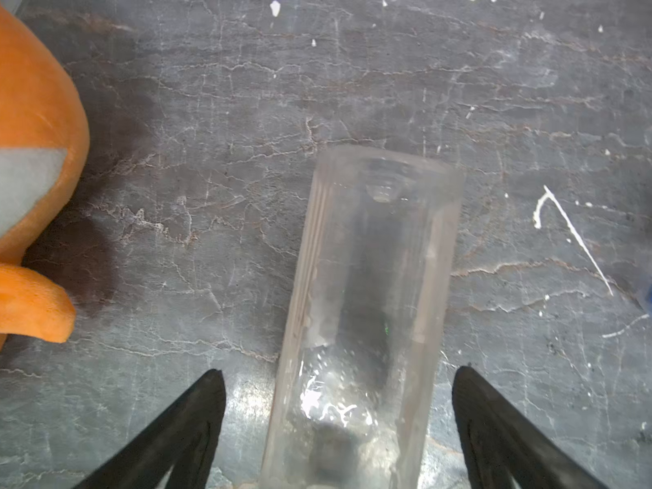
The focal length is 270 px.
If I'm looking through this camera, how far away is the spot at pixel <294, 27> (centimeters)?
It's 17.3 cm away.
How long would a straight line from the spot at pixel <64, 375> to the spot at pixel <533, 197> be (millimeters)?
My estimate is 286 mm.
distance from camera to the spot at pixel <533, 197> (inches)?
Depth: 6.2 in.
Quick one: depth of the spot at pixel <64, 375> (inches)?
Approximately 6.4 in.
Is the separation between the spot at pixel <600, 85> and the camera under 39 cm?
yes
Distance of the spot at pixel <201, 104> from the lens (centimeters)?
Depth: 17.2 cm.
